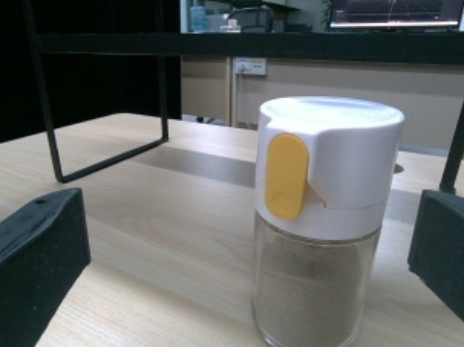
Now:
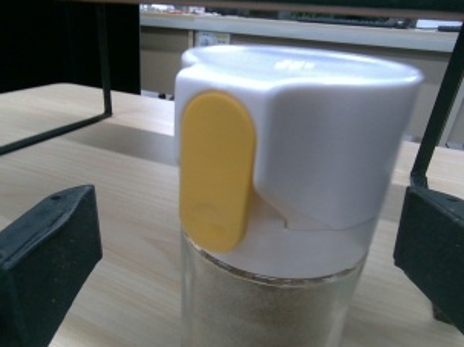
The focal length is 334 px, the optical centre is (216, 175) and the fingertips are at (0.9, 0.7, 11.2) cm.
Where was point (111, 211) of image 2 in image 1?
[182, 218]
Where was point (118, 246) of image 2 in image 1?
[192, 244]
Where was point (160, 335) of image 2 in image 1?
[231, 304]
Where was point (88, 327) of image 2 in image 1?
[177, 297]
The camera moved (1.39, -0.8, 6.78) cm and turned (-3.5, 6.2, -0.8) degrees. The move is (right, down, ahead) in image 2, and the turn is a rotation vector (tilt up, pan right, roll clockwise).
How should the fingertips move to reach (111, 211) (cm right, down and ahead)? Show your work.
Match in image 1: (182, 218)
Lens distortion: small
With the camera's turn undone = (182, 218) rotated by (3.5, -6.2, 0.8) degrees = (145, 197)
Parallax in x = 145 − 111 = 34 px
Pixels from centre = 145 − 216 = -71 px
Depth = (focal length × move right − pixels from centre × move ahead) / parallax = (334 × 1.39 − (-71) × 6.78) / 34 = (464.26 − (-481.38)) / 34 = 945.64 / 34 = 27.8 cm
Right of the camera = (x − centre x) × depth / focal length = (111 − 216) × 27.8 / 334 = -8.7 cm
Down from the camera = (y − centre y) × depth / focal length = (211 − 175) × 27.8 / 334 = 3.0 cm
Offset = (right, down, depth) − fingertips = (-8.7, 3.0, 27.8) − (0.9, 0.7, 11.2) = (-9.6, 2.3, 16.6) cm
Between the fingers? no
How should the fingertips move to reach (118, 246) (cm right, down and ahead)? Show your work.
Match in image 1: (192, 244)
Lens distortion: small
With the camera's turn undone = (192, 244) rotated by (3.5, -6.2, 0.8) degrees = (155, 223)
Parallax in x = 155 − 118 = 37 px
Pixels from centre = 155 − 216 = -61 px
Depth = (focal length × move right − pixels from centre × move ahead) / parallax = (334 × 1.39 − (-61) × 6.78) / 37 = (464.26 − (-413.58)) / 37 = 877.84 / 37 = 23.7 cm
Right of the camera = (x − centre x) × depth / focal length = (118 − 216) × 23.7 / 334 = -7.0 cm
Down from the camera = (y − centre y) × depth / focal length = (246 − 175) × 23.7 / 334 = 5.0 cm
Offset = (right, down, depth) − fingertips = (-7.0, 5.0, 23.7) − (0.9, 0.7, 11.2) = (-7.9, 4.3, 12.5) cm
Between the fingers? no
